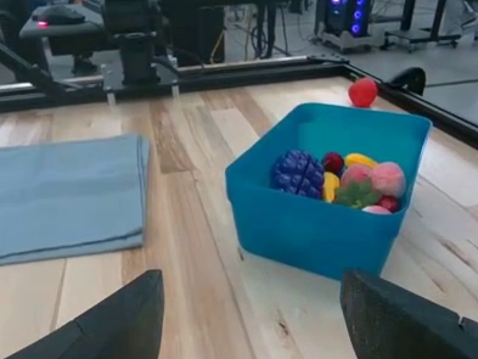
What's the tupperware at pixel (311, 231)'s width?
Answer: approx. 15.4 cm
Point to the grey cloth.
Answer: (9, 201)
